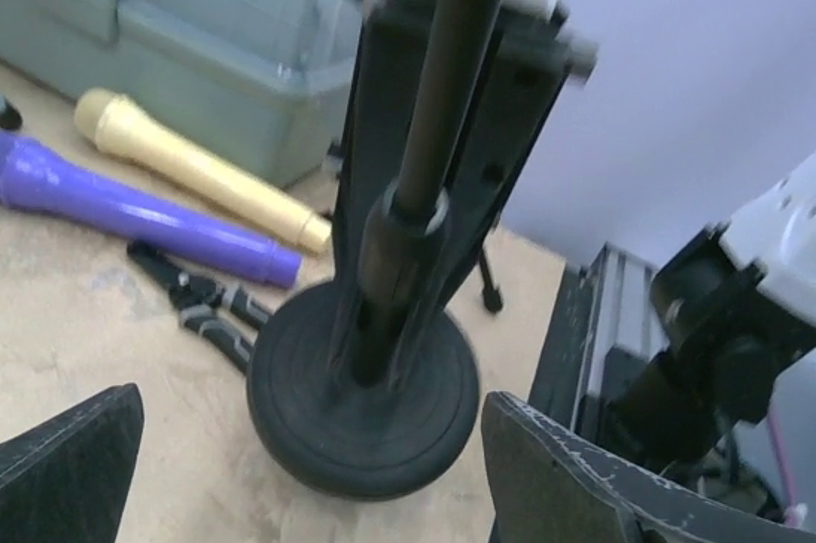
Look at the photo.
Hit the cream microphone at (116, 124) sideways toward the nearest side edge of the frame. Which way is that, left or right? Left
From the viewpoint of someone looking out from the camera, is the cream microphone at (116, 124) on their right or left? Left
